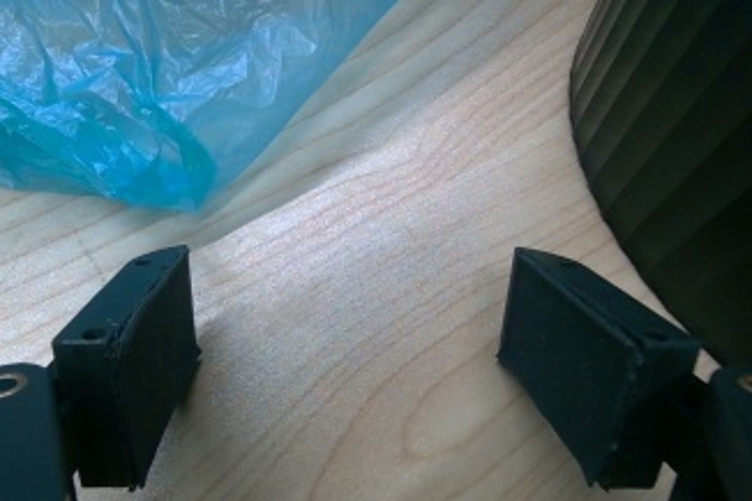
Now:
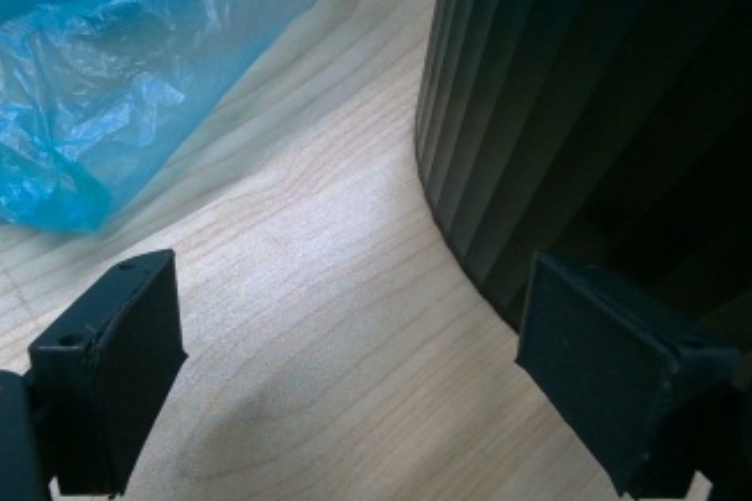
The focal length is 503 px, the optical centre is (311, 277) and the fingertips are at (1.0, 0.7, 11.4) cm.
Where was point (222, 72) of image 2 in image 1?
[357, 19]
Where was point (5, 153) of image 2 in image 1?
[100, 108]
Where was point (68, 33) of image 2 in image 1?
out of view
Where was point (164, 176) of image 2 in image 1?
[275, 146]
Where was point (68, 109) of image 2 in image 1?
[174, 56]
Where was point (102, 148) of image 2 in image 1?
[214, 108]
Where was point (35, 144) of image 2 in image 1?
[137, 98]
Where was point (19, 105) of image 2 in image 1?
[116, 48]
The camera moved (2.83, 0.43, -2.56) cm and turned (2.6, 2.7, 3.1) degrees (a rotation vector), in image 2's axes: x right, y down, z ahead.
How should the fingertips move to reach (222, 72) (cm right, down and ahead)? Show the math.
In image 1: (357, 19)
Lens distortion: small
With the camera's turn undone = (357, 19) rotated by (-2.6, -2.7, -3.1) degrees = (319, 46)
Shift in x = 319 − 222 = 97 px
Pixels from centre = 319 − 311 = 8 px
Depth = (focal length × move right − pixels from centre × move ahead) / shift = (503 × 2.83 − 8 × (-2.56)) / 97 = (1423.49 − (-20.48)) / 97 = 1443.97 / 97 = 14.9 cm
Right of the camera = (x − centre x) × depth / focal length = (222 − 311) × 14.9 / 503 = -2.6 cm
Down from the camera = (y − centre y) × depth / focal length = (72 − 277) × 14.9 / 503 = -6.1 cm
Offset = (right, down, depth) − fingertips = (-2.6, -6.1, 14.9) − (1.0, 0.7, 11.4) = (-3.6, -6.8, 3.5) cm
Is that point where the fingertips would close? no
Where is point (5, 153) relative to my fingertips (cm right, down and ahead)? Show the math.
In image 1: (100, 108)
Lens distortion: small
With the camera's turn undone = (100, 108) rotated by (-2.6, -2.7, -3.1) degrees = (66, 142)
Shift in x = 66 − 5 = 61 px
Pixels from centre = 66 − 311 = -245 px
Depth = (focal length × move right − pixels from centre × move ahead) / shift = (503 × 2.83 − (-245) × (-2.56)) / 61 = (1423.49 − 627.2) / 61 = 796.29 / 61 = 13.1 cm
Right of the camera = (x − centre x) × depth / focal length = (5 − 311) × 13.1 / 503 = -8.0 cm
Down from the camera = (y − centre y) × depth / focal length = (153 − 277) × 13.1 / 503 = -3.2 cm
Offset = (right, down, depth) − fingertips = (-8.0, -3.2, 13.1) − (1.0, 0.7, 11.4) = (-9.0, -3.9, 1.7) cm
Is that point where the fingertips would close? no
